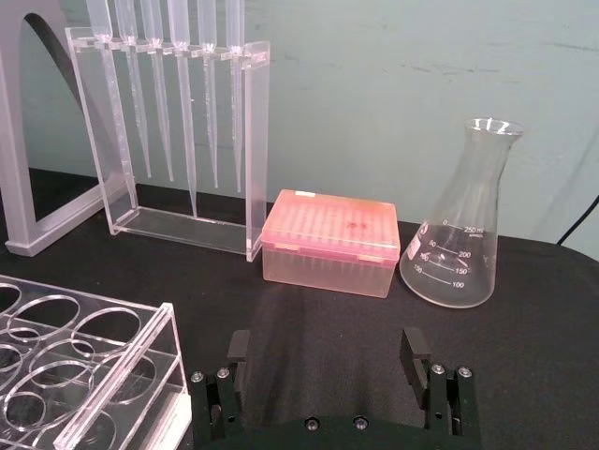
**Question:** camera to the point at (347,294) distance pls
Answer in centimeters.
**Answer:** 33.0 cm

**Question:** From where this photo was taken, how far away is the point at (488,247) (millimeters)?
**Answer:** 307 mm

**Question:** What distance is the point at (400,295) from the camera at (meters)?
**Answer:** 0.334 m

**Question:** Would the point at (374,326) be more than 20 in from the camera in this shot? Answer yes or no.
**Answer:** no

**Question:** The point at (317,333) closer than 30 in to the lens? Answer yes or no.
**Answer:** yes

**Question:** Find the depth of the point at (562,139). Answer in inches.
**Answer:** 26.0 in

